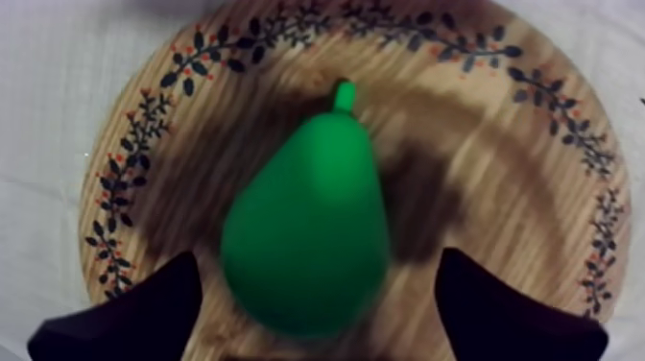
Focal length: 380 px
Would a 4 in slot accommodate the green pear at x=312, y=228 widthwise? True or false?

true

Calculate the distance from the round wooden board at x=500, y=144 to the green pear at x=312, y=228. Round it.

The round wooden board at x=500, y=144 and the green pear at x=312, y=228 are 4 in apart.

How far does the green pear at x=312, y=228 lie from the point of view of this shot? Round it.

The range from the camera to the green pear at x=312, y=228 is 5 in.

